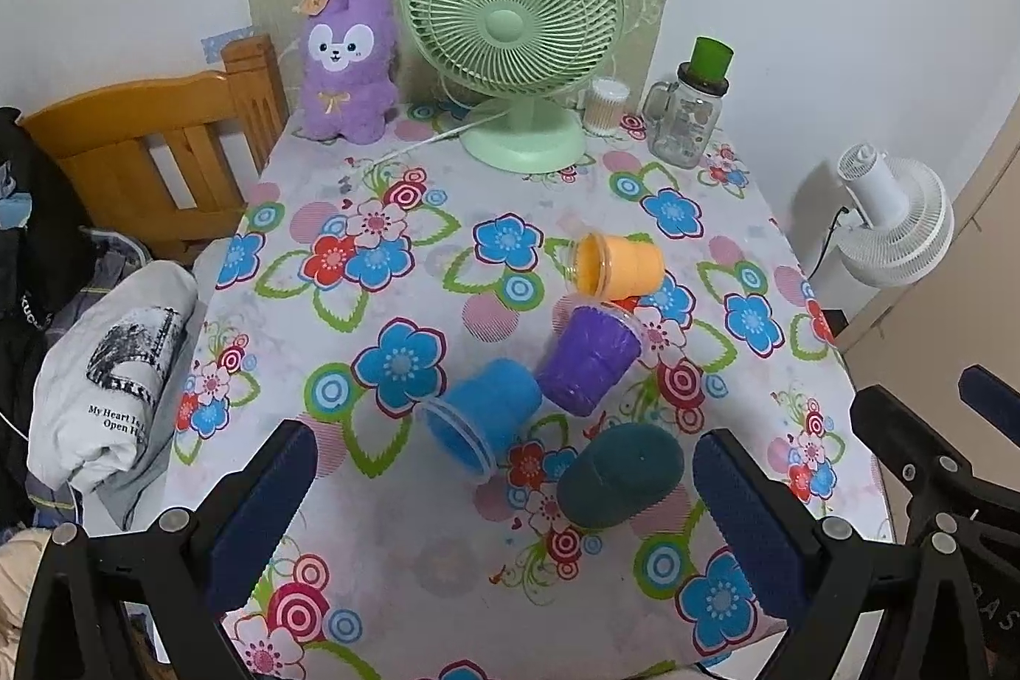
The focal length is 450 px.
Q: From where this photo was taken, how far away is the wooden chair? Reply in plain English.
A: Maybe 61.5cm.
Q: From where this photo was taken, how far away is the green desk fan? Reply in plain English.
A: Maybe 36.3cm.
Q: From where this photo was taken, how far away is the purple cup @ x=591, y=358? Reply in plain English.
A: Maybe 34.9cm.
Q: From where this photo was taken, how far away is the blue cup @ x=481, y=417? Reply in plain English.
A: Maybe 30.5cm.
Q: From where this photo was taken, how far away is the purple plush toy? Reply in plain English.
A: Maybe 49.5cm.
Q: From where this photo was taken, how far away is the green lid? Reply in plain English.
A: Maybe 47.7cm.
